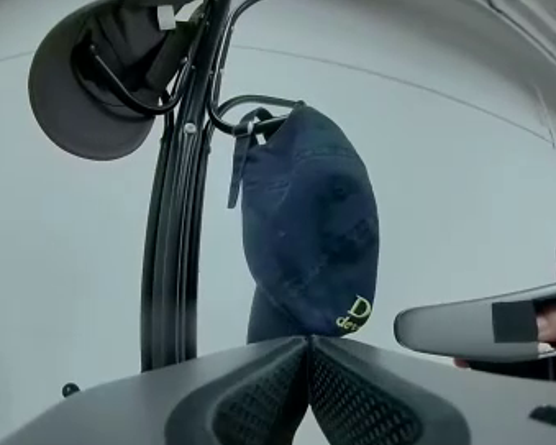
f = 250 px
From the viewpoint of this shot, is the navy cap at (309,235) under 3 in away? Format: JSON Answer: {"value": false}
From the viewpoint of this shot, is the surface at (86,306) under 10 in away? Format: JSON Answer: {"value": false}
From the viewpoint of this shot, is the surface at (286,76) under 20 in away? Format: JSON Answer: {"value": false}
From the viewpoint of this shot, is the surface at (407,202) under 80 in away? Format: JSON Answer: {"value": true}
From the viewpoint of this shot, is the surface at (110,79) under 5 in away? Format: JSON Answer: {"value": false}
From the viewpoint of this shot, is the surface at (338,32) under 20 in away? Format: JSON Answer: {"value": false}
